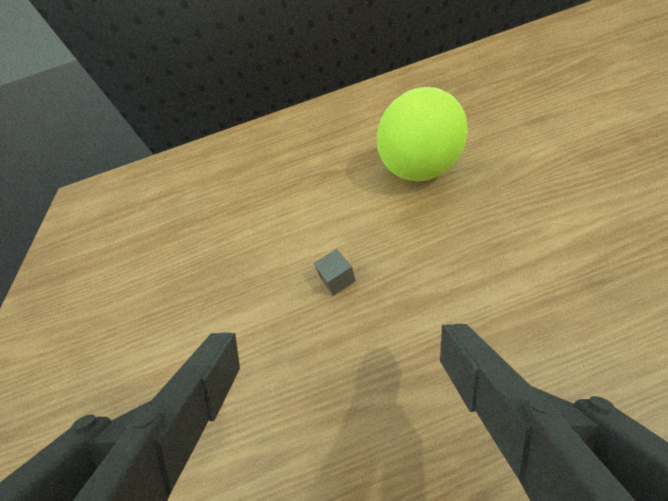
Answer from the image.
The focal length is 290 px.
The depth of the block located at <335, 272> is 7 inches.
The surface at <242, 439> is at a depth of 6 inches.
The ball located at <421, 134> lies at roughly 8 inches from the camera.
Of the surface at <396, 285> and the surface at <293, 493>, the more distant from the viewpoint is the surface at <396, 285>.
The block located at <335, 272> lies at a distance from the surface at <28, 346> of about 10 inches.
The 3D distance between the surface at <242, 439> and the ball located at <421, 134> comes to 8 inches.
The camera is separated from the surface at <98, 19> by 19 inches.
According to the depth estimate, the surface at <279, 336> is 7 inches from the camera.
